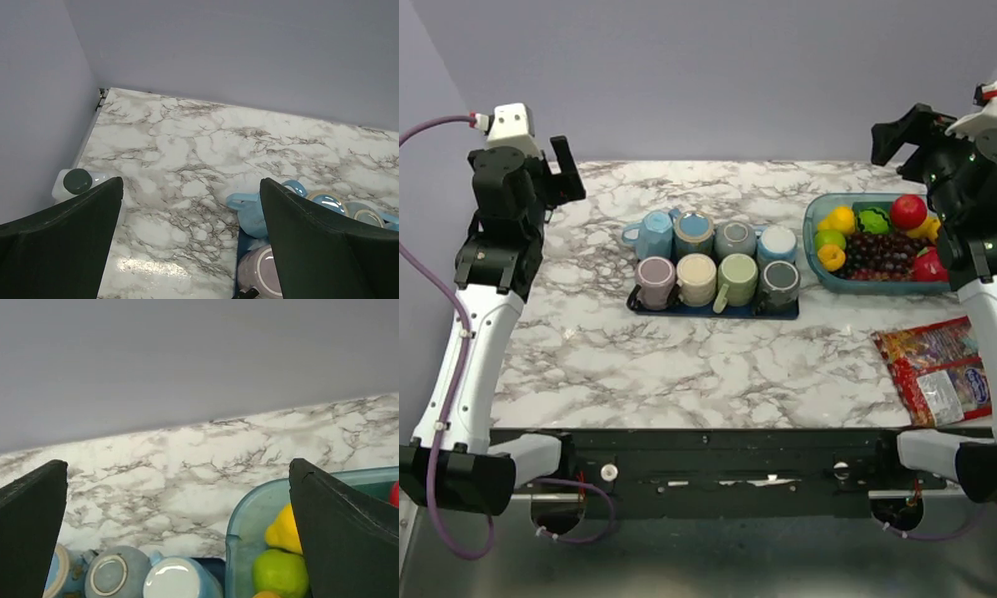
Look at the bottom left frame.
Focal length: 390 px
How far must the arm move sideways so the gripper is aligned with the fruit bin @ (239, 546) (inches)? 2.6 inches to the right, approximately.
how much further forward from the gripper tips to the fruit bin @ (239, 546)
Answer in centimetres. 11.0 centimetres along the approach axis.
